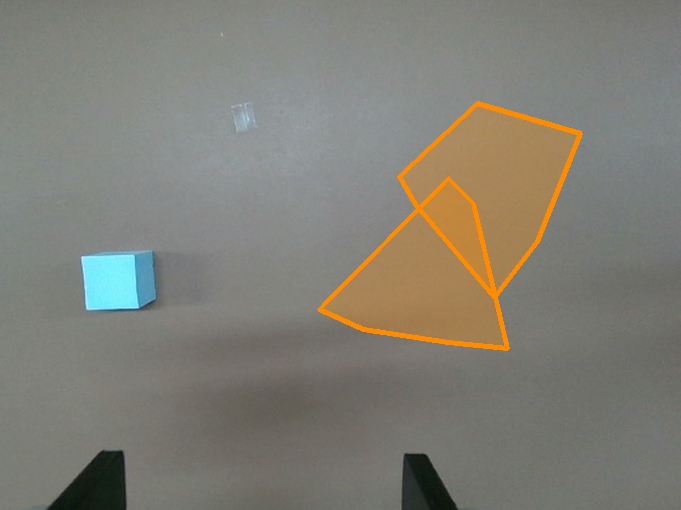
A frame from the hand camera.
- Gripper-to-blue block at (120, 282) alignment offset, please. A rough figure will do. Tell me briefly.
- Move 0.18 m left and 0.03 m up.
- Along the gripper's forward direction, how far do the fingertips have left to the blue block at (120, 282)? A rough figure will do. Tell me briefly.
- 0.35 m.
